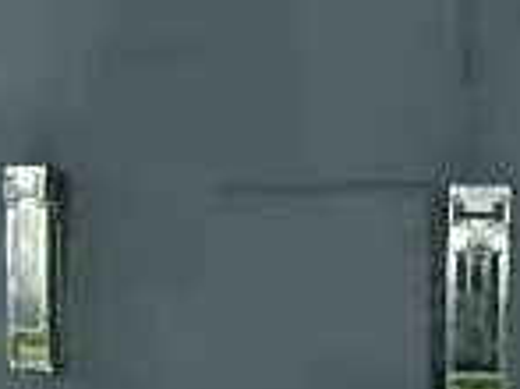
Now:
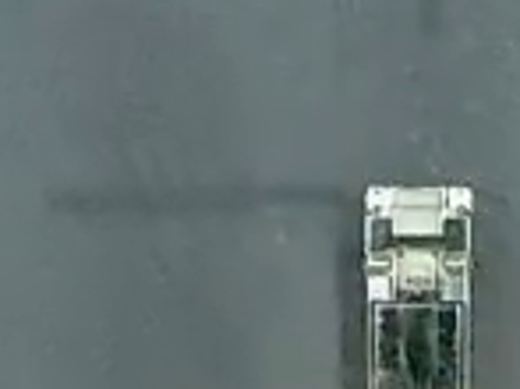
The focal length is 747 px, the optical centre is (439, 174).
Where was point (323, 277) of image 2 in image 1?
[405, 234]
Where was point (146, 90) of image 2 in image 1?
[292, 121]
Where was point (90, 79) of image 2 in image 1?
[253, 113]
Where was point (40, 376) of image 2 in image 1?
[213, 304]
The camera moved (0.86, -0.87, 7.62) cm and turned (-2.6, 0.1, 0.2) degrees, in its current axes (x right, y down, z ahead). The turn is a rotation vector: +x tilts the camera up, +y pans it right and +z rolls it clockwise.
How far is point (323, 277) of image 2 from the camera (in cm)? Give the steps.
Match in image 1: (405, 234)
Lens distortion: small
Without the rotation = (405, 234) rotated by (2.6, -0.1, -0.2) degrees = (404, 200)
Shift in x = 404 − 323 = 81 px
Pixels from centre = 404 − 439 = -35 px
Depth = (focal length × move right − pixels from centre × move ahead) / shift = (747 × 0.86 − (-35) × 7.62) / 81 = (642.42 − (-266.7)) / 81 = 909.12 / 81 = 11.2 cm
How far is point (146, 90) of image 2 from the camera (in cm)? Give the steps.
Match in image 1: (292, 121)
Lens distortion: too large to triangulate
Estimated depth ≈ 11.2 cm
